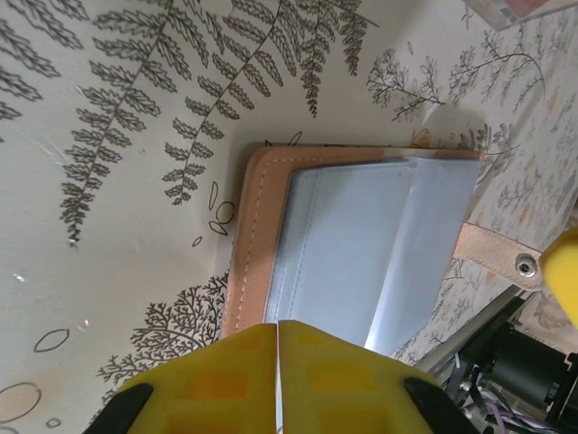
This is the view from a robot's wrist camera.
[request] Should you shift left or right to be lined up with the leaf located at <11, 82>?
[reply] left
